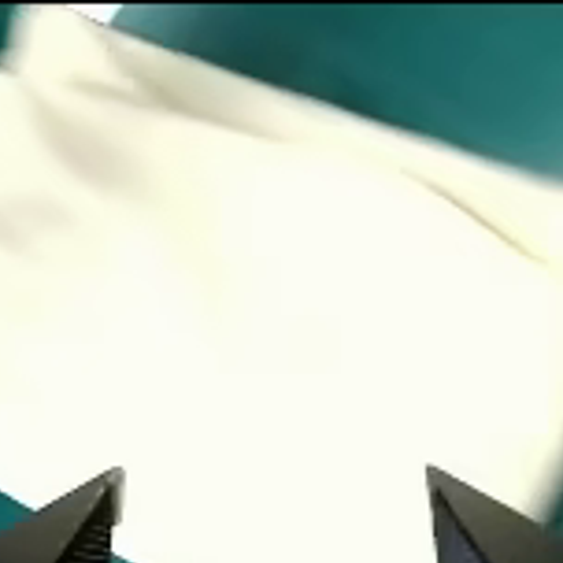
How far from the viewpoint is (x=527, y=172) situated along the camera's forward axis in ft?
1.048

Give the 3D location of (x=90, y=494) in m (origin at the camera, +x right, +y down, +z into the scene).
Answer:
(-0.034, 0.038, 0.147)

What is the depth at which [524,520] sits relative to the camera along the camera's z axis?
0.444 feet

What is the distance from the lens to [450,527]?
0.479 ft

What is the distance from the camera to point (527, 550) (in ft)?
0.403

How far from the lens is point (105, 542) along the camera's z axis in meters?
0.151

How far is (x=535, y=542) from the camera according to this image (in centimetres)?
12.6

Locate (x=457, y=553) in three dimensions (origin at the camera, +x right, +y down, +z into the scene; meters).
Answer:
(0.030, 0.046, 0.143)

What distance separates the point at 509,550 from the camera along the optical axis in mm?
124

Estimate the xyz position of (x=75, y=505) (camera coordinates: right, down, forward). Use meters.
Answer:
(-0.035, 0.039, 0.142)

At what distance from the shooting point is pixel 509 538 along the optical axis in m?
0.127

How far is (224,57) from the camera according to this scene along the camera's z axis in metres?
0.395
